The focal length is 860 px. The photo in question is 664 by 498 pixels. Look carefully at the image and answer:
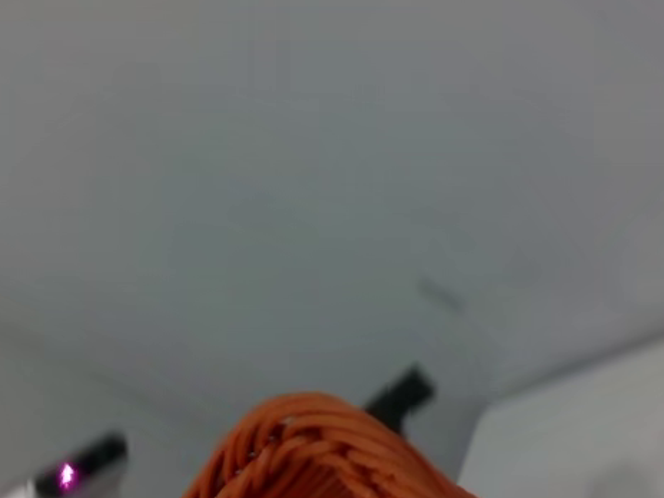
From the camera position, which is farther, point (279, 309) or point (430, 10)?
point (279, 309)

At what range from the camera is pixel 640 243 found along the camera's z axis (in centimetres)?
55.3

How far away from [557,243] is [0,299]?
60.4 centimetres

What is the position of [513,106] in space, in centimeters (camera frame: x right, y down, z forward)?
(10.8, -8.5, 51.8)

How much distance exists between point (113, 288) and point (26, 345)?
13.8cm

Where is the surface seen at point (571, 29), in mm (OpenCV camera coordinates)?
(129, -119, 471)

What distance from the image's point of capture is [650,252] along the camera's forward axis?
555 millimetres

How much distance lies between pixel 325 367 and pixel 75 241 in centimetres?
25.5

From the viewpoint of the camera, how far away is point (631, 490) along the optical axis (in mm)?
524

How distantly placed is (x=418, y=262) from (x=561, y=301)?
10.5 cm

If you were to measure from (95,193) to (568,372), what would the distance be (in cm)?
41.4

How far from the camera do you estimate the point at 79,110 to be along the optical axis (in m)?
0.669

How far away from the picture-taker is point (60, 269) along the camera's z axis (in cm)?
83.1

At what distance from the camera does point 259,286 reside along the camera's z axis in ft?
2.411

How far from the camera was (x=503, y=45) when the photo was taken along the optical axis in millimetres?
493

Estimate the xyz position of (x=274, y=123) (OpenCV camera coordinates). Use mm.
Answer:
(-40, -87, 601)

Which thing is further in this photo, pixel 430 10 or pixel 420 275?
pixel 420 275

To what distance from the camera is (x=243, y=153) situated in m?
0.633

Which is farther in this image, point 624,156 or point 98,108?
point 98,108

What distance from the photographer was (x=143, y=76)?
2.030 feet

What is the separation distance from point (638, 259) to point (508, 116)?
0.132 m
